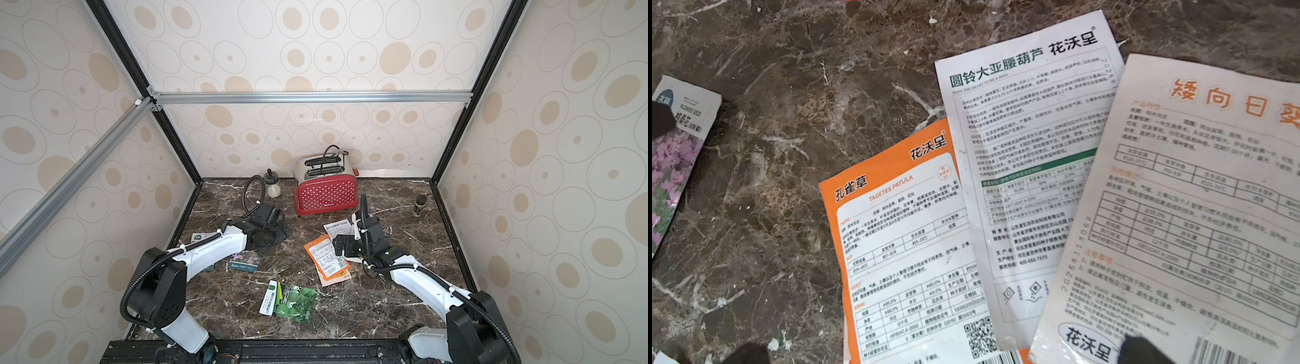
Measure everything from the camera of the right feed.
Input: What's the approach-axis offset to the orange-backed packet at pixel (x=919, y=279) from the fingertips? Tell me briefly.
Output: The axial distance from the jaws to the orange-backed packet at pixel (x=919, y=279) is 0.100m.
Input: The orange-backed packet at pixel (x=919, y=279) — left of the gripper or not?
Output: yes
